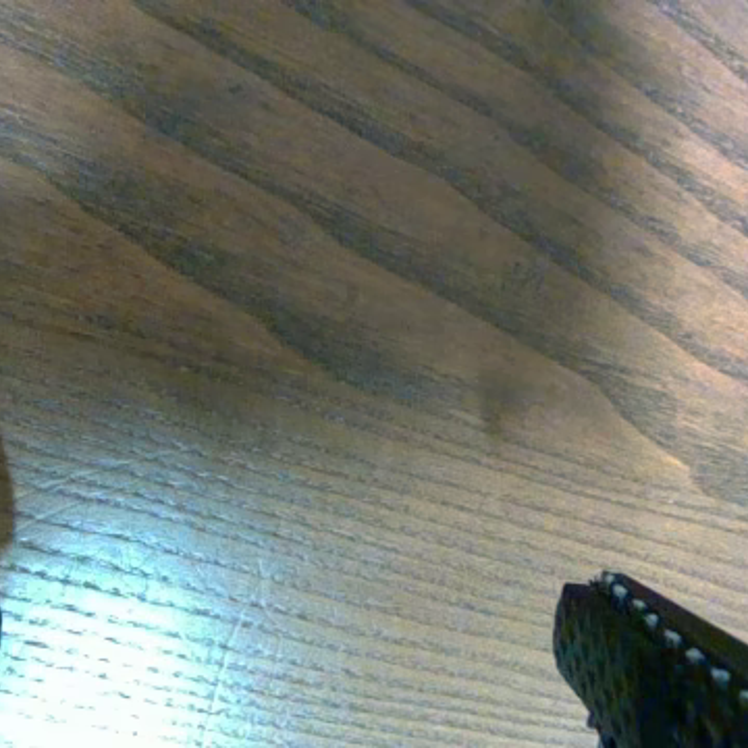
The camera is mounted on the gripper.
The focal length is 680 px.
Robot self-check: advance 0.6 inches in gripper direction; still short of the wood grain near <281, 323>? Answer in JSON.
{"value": true}

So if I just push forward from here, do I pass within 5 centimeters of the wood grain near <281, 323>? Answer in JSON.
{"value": true}

